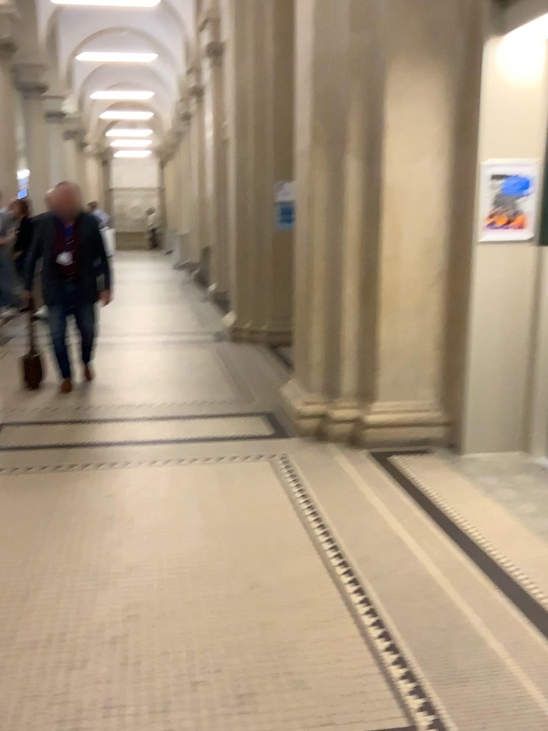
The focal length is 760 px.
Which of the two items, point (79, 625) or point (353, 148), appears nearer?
point (79, 625)

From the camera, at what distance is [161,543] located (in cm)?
337

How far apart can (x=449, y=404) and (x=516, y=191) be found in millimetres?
1344

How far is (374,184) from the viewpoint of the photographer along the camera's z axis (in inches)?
184

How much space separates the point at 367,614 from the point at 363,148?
2.93 m

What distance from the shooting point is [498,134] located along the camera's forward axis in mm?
4396

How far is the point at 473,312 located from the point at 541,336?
430mm

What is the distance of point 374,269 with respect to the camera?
479 centimetres

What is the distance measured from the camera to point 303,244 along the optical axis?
195 inches

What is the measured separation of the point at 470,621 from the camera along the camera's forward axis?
2.72 meters

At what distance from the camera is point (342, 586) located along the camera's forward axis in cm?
299

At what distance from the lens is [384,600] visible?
2873 millimetres

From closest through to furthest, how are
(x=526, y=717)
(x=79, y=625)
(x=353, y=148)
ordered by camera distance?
(x=526, y=717) → (x=79, y=625) → (x=353, y=148)

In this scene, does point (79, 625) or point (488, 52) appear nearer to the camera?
point (79, 625)

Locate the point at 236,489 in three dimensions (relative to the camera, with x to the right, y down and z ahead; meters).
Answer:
(-0.20, 0.66, 4.00)

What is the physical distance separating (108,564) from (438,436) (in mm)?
2427

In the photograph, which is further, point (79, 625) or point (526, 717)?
point (79, 625)

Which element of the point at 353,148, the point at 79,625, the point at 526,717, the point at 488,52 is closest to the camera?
the point at 526,717

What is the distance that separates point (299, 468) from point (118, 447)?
3.83ft

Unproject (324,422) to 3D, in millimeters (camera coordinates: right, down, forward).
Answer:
(331, 372, 4933)

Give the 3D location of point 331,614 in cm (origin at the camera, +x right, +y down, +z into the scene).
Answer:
(21, 92, 277)

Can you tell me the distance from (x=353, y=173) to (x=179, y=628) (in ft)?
9.96

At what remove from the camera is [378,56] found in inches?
179
